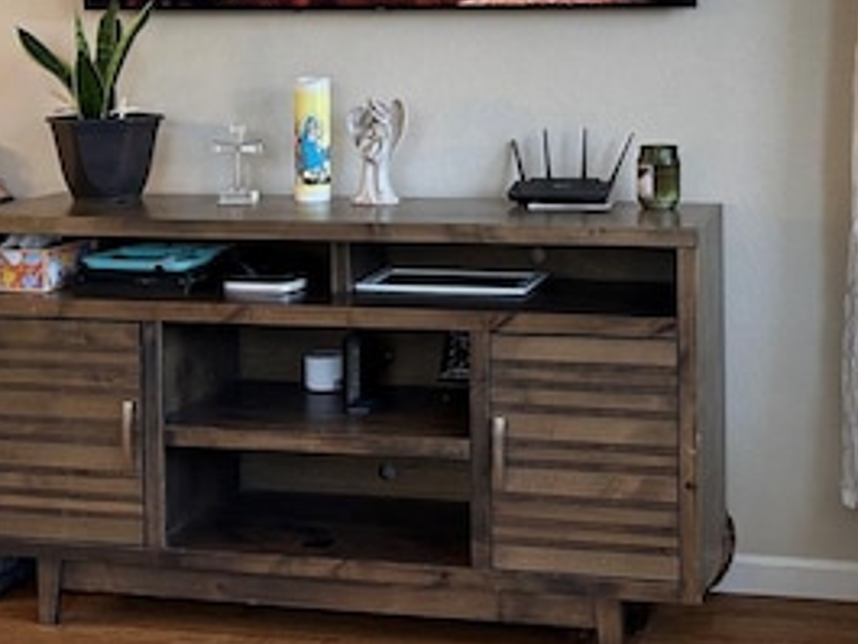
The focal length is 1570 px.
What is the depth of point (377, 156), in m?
3.27
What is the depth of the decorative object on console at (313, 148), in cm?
326.2
